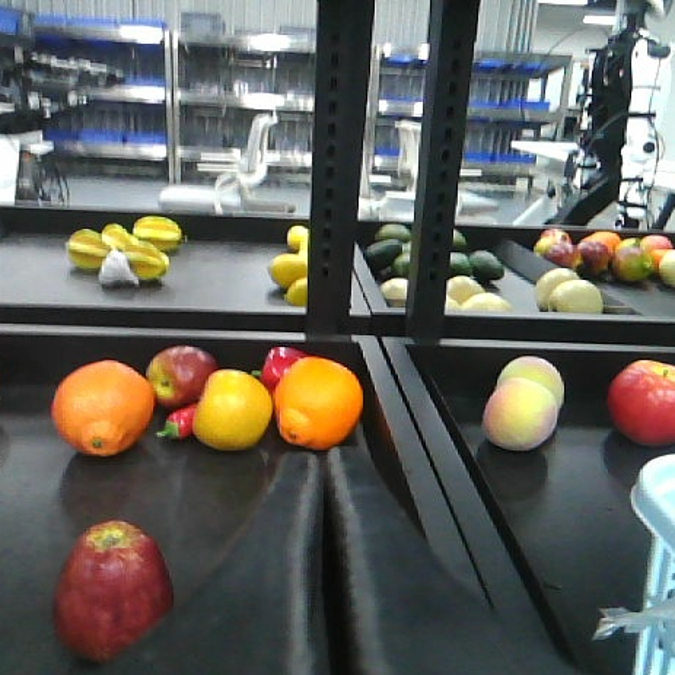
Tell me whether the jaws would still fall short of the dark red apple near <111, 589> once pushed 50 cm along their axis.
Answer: no
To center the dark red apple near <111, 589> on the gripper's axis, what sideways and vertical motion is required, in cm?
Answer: It's 12.4 cm left and 23.9 cm down in the gripper's frame.
